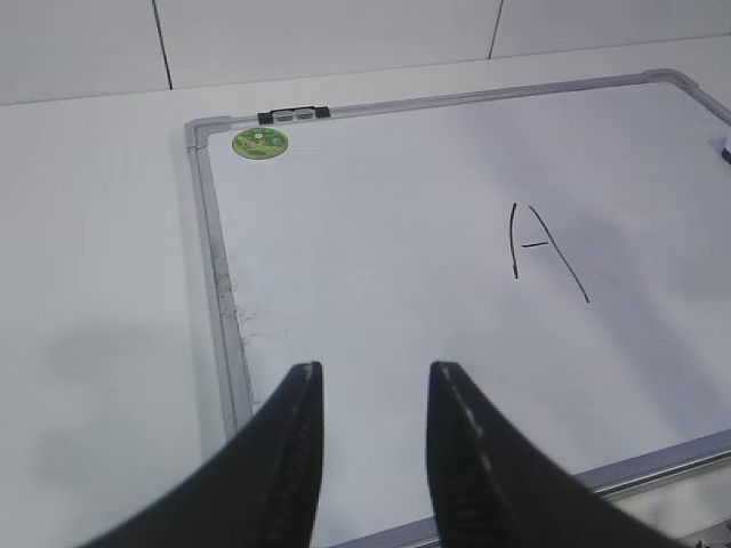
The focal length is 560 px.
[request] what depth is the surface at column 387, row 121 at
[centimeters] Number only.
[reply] 61.6
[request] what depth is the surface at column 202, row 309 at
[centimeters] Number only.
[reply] 41.9
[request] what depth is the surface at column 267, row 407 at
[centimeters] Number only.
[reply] 9.6
